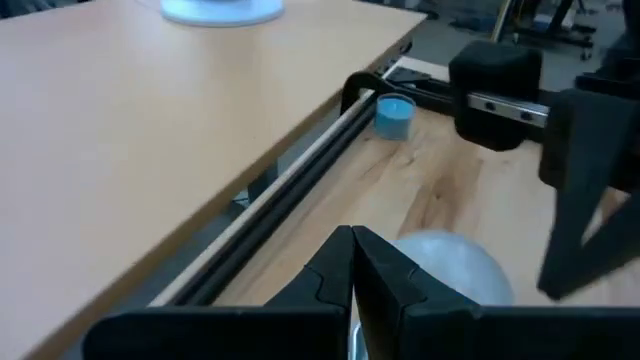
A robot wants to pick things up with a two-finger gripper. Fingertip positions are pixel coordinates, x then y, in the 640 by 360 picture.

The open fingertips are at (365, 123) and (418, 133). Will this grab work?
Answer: Yes

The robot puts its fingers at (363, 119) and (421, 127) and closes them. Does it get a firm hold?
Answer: Yes

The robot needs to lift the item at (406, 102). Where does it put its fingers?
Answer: [[366, 116], [418, 127]]

